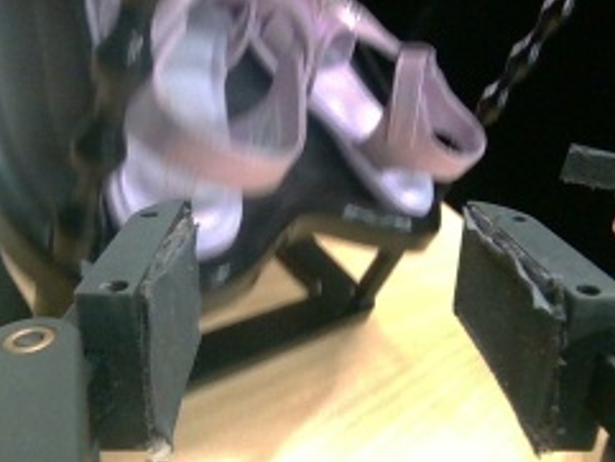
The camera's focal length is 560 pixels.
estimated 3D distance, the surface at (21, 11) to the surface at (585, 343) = 22.2 centimeters
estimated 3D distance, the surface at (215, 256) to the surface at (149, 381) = 13.2 centimeters
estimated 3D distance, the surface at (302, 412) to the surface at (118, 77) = 22.7 centimeters
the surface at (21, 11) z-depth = 21.1 centimeters
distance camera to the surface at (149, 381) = 7.9 centimeters
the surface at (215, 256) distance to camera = 21.0 centimeters
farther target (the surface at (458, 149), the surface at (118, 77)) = the surface at (458, 149)
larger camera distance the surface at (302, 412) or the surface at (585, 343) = the surface at (302, 412)
